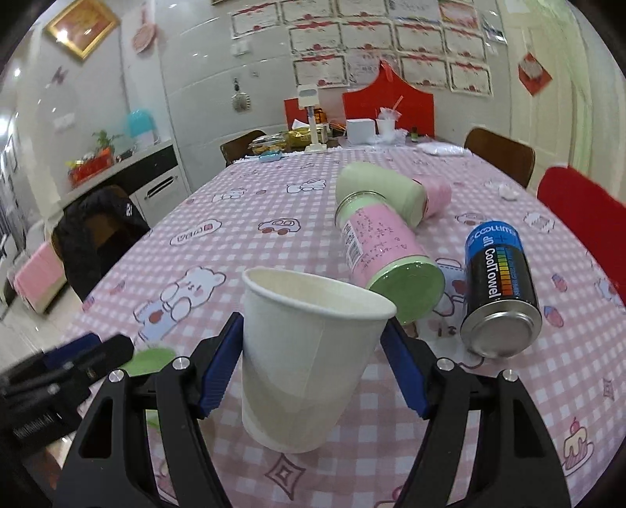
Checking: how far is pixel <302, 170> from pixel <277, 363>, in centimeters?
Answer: They're about 53.1 cm apart.
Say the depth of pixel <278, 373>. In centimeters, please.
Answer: Maybe 8.5 cm.
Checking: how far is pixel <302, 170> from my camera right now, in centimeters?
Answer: The camera is 55.6 cm from pixel <302, 170>.
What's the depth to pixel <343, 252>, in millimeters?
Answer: 275 mm, roughly.
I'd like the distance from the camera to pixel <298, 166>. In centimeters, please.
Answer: Somewhere near 59.7 cm.
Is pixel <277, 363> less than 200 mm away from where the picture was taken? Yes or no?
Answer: Yes.
